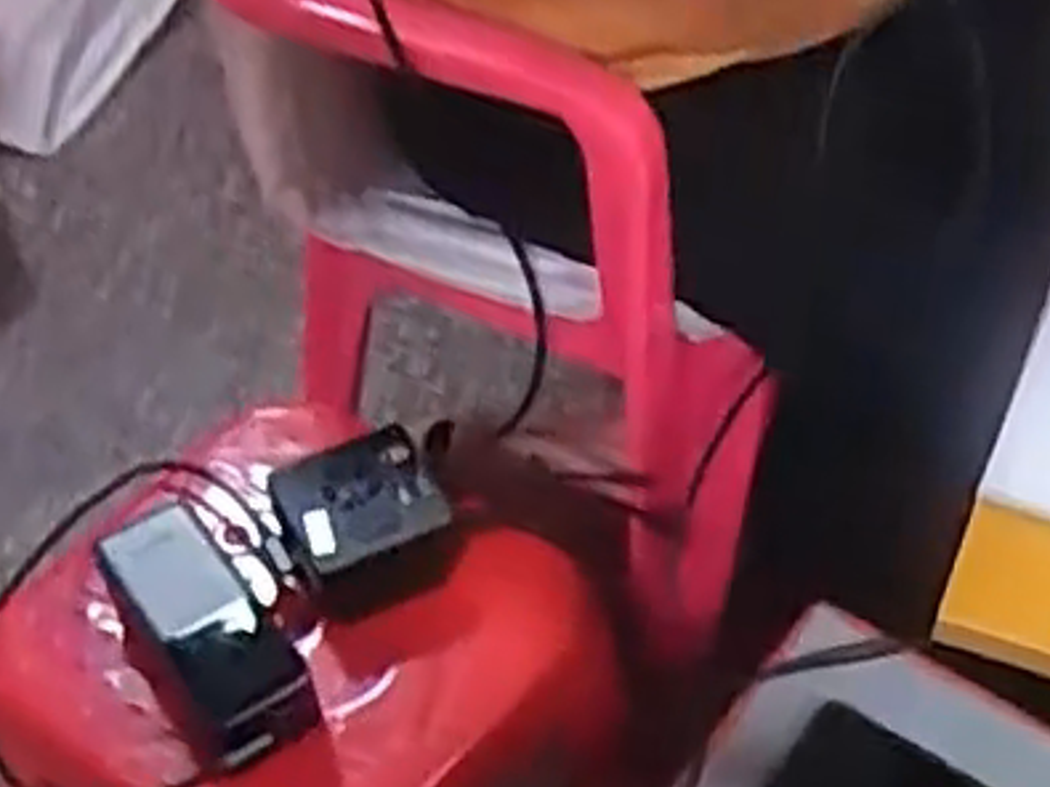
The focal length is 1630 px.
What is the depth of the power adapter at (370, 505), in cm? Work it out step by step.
Endpoints: (283, 539), (437, 478)
Actual size ≈ 8.3 cm
Apparent size = √((437 - 283)² + (539 - 478)²) = 166 px
Depth = focal length × actual size / apparent size = 1630 × 8.3 / 166 = 81.5 cm
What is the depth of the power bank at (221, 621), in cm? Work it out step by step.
Endpoints: (150, 509), (267, 753)
Actual size ≈ 12.9 cm
Apparent size = √((267 - 150)² + (753 - 509)²) = 271 px
Depth = focal length × actual size / apparent size = 1630 × 12.9 / 271 = 77.6 cm
